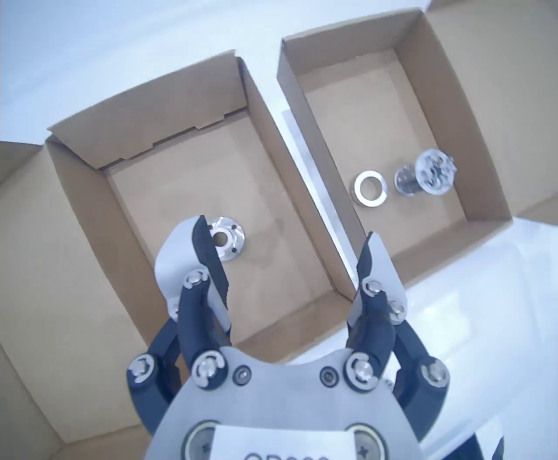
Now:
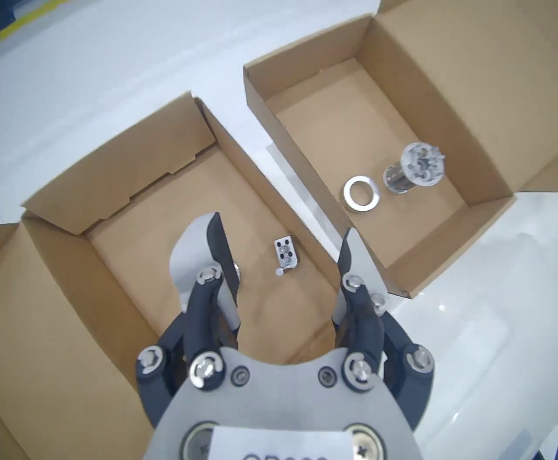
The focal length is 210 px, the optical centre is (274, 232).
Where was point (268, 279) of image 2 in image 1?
[270, 250]
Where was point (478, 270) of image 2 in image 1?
[460, 281]
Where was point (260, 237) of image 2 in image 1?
[269, 210]
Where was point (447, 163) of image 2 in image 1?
[458, 176]
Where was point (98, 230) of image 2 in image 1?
[116, 168]
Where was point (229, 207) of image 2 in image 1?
[244, 174]
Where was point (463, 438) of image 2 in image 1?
hidden
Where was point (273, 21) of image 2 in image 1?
out of view
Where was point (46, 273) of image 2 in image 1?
[65, 201]
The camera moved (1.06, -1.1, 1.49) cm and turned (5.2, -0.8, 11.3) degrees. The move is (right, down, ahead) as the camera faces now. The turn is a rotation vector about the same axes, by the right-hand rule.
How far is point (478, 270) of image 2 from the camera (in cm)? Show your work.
Match in image 1: (460, 281)
Lens distortion: too large to triangulate
Estimated depth ≈ 29.4 cm
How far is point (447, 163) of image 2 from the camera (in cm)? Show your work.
Match in image 1: (458, 176)
Lens distortion: too large to triangulate
Estimated depth ≈ 30.0 cm
